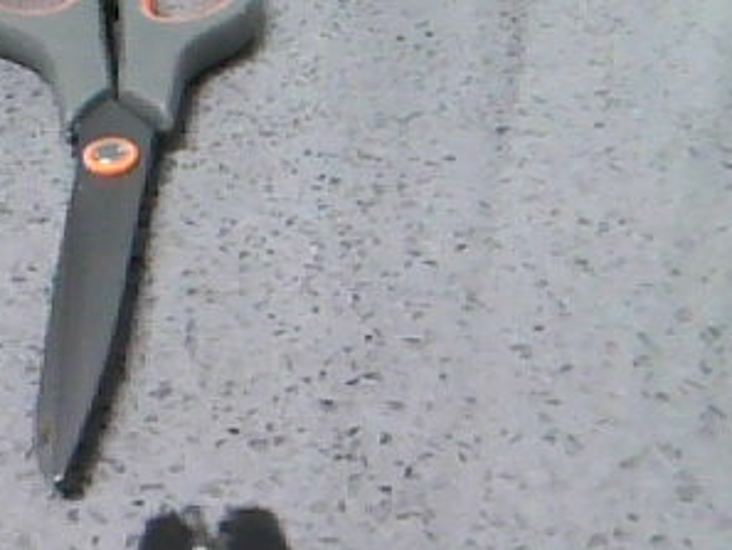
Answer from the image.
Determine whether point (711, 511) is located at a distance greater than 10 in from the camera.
No
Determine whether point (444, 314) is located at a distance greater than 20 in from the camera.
No
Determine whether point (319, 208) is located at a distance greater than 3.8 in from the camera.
Yes
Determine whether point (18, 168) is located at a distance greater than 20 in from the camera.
No
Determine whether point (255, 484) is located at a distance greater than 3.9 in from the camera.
Yes
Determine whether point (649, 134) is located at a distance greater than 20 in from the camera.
No
